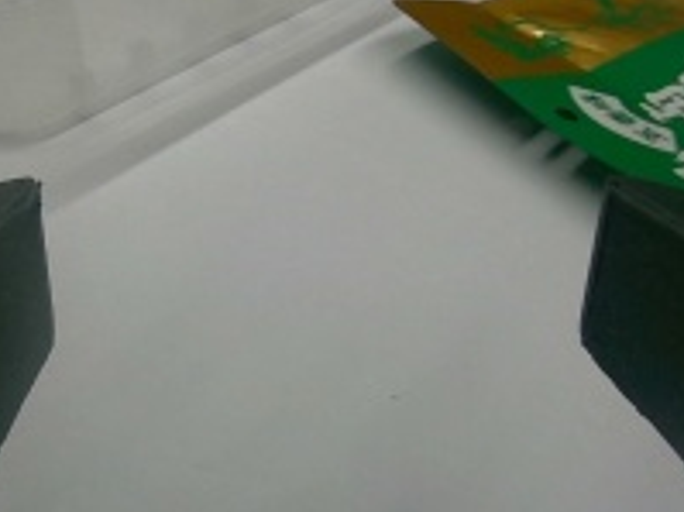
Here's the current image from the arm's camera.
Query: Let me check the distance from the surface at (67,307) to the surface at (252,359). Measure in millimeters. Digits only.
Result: 51
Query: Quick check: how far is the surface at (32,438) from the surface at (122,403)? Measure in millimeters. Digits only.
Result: 21
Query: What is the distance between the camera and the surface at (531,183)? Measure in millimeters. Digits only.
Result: 240
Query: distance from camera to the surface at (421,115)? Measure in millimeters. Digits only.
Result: 263
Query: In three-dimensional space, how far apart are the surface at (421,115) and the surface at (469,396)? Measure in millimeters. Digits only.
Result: 118
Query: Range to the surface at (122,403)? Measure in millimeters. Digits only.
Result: 169
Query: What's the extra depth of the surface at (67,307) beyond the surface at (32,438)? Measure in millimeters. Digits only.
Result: 28
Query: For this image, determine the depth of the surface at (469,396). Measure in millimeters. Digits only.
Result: 179
